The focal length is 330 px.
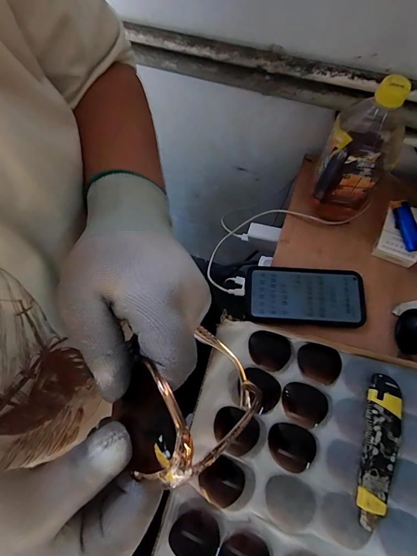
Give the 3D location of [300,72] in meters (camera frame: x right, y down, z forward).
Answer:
(0.124, -0.277, 0.448)

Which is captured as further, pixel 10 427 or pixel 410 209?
pixel 410 209

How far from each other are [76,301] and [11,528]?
0.349 feet

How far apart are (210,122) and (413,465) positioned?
2.022 feet

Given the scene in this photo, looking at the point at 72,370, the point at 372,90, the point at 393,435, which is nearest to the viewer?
the point at 72,370

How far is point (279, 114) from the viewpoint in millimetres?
564

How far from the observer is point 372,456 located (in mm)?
369

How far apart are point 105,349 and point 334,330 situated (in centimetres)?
37.1

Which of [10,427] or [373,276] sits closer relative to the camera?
[10,427]

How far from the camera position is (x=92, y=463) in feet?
0.549

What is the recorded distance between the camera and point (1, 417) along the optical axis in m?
0.232

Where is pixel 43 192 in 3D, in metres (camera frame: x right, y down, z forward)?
(-0.102, -0.052, 0.205)

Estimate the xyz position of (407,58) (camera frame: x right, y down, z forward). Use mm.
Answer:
(248, -273, 414)

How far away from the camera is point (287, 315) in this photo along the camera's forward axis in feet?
1.532

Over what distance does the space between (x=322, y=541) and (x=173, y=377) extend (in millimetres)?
337

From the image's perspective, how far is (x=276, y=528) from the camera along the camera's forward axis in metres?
0.365

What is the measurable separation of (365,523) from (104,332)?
365 millimetres

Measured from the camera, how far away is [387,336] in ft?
1.538

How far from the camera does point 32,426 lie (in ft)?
0.811

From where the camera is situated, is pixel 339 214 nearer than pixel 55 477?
No

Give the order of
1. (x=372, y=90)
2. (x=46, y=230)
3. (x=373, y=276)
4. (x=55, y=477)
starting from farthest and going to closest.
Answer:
(x=373, y=276) > (x=372, y=90) > (x=46, y=230) > (x=55, y=477)

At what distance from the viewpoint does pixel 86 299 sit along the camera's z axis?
178 mm

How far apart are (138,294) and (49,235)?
93mm
